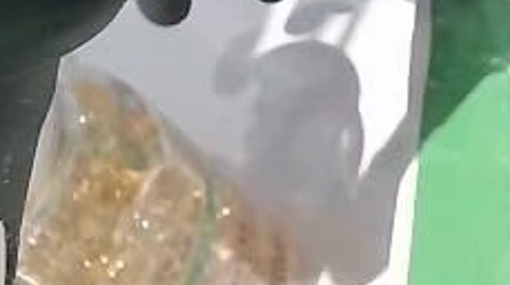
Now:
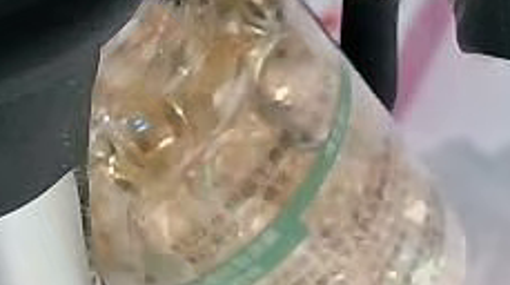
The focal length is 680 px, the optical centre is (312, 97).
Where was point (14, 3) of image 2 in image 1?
on the gripper
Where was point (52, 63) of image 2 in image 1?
on the gripper
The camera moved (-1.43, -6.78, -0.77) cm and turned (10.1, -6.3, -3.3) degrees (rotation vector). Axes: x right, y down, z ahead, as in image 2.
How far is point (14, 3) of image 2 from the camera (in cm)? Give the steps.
In image 1: it moves with the camera, so can't triangulate
Depth ≈ 5.9 cm
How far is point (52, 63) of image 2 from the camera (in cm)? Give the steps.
In image 1: it moves with the camera, so can't triangulate
Depth ≈ 6.2 cm
